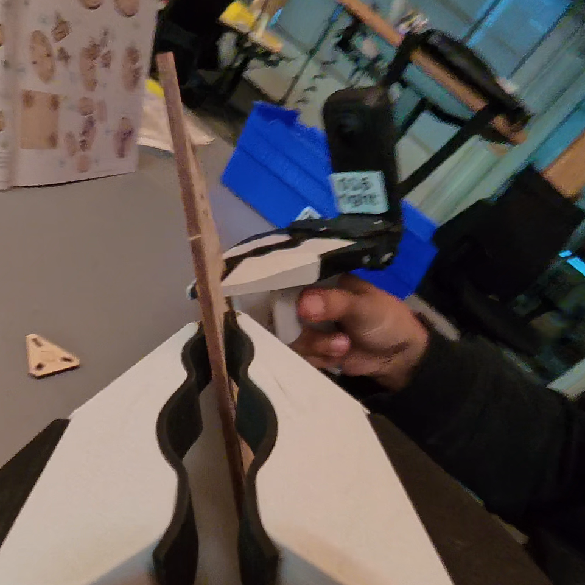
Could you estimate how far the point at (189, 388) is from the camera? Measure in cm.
10.0 centimeters
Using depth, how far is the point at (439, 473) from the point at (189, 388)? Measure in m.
0.050 meters
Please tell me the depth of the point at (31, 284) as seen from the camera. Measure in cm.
27.7 centimeters
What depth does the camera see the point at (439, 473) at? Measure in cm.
8.3 centimeters
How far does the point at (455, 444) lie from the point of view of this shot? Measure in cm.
41.5 centimeters
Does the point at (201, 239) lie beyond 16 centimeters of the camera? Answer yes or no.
no
